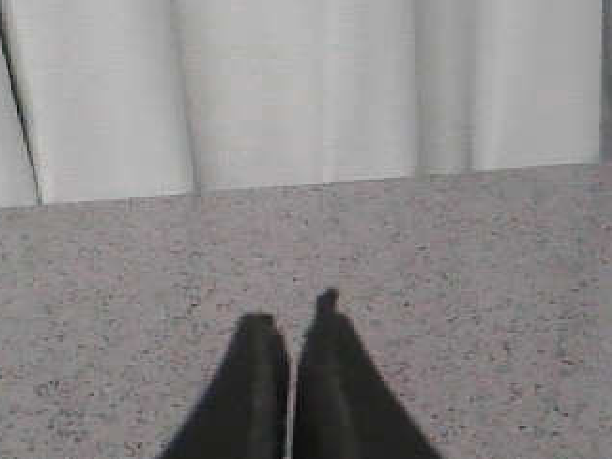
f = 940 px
Q: Give the depth of the surface at [163, 79] relative to the camera. Round it.
A: 0.61 m from the camera.
Q: checking depth order, the surface at [238, 389] or the surface at [46, 329] nearer the camera?
A: Should be the surface at [238, 389].
Q: please estimate depth for the surface at [320, 230]
Round it.
A: The surface at [320, 230] sits about 0.60 m away.
Q: Between the surface at [605, 125] and the surface at [4, 104], what's closest to the camera?
A: The closer one is the surface at [4, 104].
